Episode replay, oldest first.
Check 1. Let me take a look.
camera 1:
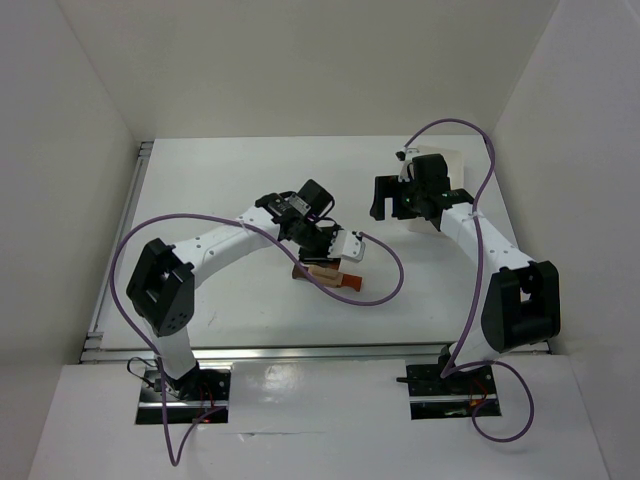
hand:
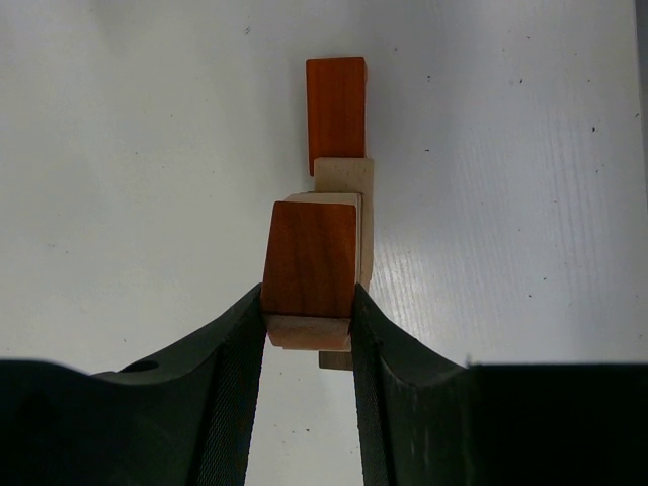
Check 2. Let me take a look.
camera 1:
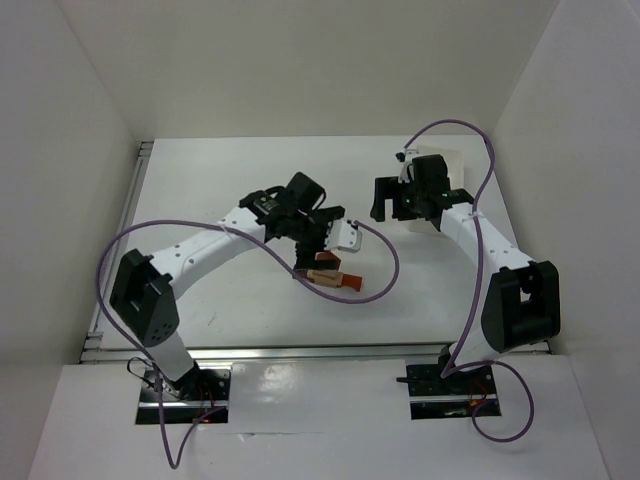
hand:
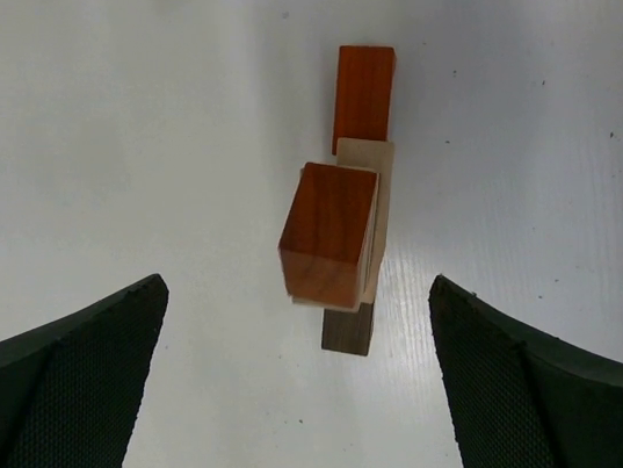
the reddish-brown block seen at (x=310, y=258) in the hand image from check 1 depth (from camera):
0.133 metres
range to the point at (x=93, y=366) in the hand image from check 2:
0.105 metres
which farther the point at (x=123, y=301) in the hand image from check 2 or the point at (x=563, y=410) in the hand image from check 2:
The point at (x=123, y=301) in the hand image from check 2
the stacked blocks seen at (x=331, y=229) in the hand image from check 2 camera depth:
0.174 metres
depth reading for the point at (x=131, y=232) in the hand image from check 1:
0.276 metres
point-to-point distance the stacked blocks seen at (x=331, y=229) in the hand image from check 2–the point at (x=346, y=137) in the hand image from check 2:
0.097 metres
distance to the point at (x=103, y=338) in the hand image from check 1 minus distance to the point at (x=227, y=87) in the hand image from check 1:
0.068 metres
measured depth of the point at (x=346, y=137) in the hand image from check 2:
0.255 metres
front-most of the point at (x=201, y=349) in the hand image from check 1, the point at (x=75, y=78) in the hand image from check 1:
The point at (x=201, y=349) in the hand image from check 1
